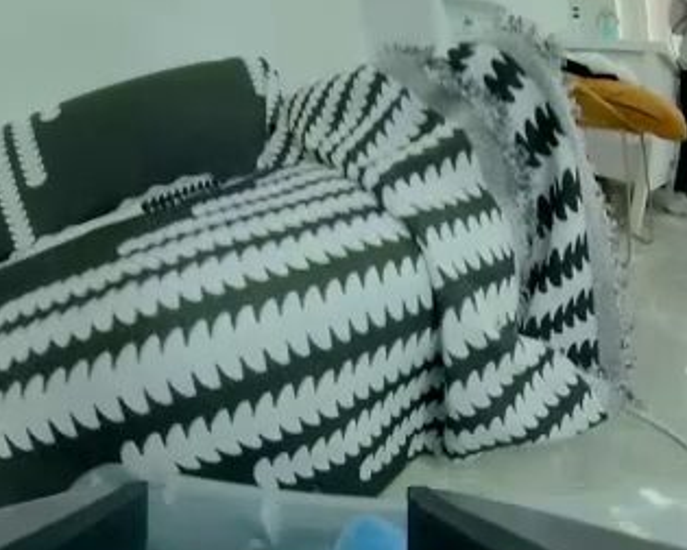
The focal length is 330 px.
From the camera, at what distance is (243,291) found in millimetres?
238

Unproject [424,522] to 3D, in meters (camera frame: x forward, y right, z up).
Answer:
(0.066, 0.022, -0.057)

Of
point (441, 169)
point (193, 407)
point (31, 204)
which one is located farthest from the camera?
point (31, 204)

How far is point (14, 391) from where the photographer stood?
0.153 m

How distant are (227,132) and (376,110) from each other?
1.278 feet

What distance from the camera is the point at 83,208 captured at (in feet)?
1.797

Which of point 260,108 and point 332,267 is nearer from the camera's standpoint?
point 332,267

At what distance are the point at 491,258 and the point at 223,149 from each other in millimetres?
601

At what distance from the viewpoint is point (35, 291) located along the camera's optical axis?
0.777 feet

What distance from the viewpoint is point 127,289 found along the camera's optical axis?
231 millimetres

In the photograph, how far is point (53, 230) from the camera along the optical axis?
1.696ft

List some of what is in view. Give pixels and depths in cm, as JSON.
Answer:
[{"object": "sofa", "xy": [225, 315], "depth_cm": 22.5}]

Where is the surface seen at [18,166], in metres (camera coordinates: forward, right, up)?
(0.472, -0.630, 0.253)

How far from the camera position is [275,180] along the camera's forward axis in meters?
0.482

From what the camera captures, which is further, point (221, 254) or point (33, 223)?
point (33, 223)

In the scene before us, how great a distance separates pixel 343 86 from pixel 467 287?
39.1 centimetres

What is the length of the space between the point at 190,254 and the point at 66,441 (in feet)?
0.614

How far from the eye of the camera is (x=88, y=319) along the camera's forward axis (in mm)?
204
